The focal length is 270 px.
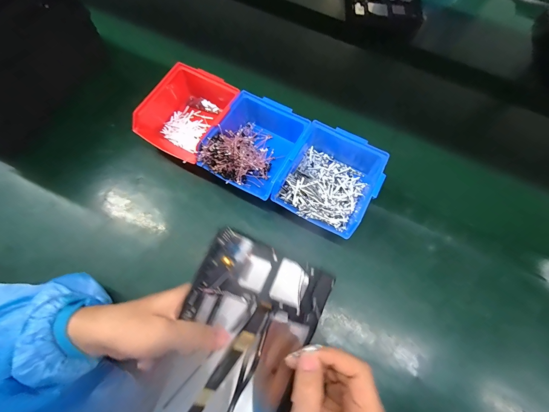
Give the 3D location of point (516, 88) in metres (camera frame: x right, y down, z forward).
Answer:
(0.514, -0.250, 0.570)

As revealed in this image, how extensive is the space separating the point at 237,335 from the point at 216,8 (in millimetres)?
717

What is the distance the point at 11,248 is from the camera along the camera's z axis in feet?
1.269

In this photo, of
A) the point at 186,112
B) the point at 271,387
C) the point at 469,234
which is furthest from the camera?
the point at 186,112

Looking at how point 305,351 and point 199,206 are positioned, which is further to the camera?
point 199,206

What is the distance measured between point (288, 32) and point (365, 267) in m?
0.567

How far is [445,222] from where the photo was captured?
40.8 cm

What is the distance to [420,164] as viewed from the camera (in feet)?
1.463

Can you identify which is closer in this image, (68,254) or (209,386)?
(209,386)

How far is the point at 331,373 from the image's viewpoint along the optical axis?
26.3cm

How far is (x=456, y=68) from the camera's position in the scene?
0.599 meters

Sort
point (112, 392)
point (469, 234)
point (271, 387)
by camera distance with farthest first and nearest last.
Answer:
point (469, 234), point (112, 392), point (271, 387)

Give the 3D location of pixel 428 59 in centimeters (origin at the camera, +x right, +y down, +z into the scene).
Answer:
(35.0, -33.4, 61.1)

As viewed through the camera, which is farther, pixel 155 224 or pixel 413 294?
pixel 155 224

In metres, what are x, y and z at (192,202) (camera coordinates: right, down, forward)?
(-0.127, -0.005, 0.414)

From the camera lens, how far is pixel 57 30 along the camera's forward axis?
15.11 inches

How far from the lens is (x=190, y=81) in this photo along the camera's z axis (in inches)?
17.68

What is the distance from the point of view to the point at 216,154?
1.248 ft

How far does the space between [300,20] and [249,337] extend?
2.210 feet

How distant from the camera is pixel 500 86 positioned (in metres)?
0.581

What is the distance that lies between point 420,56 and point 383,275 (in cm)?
52.9

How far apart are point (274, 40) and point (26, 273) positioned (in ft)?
2.162

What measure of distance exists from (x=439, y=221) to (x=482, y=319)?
139mm
